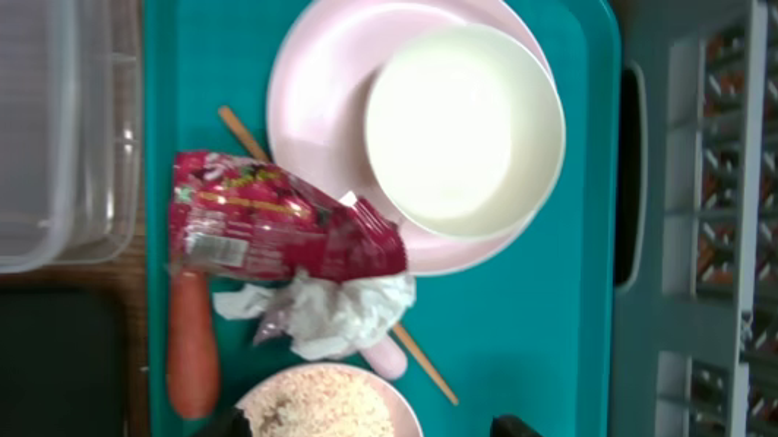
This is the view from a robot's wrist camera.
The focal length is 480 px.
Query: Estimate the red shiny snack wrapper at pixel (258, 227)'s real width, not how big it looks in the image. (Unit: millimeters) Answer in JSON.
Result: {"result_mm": 56}
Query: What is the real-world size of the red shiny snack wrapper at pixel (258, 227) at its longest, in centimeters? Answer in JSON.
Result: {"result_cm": 13.0}
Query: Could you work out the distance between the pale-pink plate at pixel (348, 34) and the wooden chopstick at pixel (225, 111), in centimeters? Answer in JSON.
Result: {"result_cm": 8.7}
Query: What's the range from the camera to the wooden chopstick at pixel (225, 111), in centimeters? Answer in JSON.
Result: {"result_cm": 28.0}
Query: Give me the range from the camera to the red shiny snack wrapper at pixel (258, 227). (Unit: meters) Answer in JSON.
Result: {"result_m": 0.270}
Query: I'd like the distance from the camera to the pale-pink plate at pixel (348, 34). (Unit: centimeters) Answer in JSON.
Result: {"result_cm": 28.4}
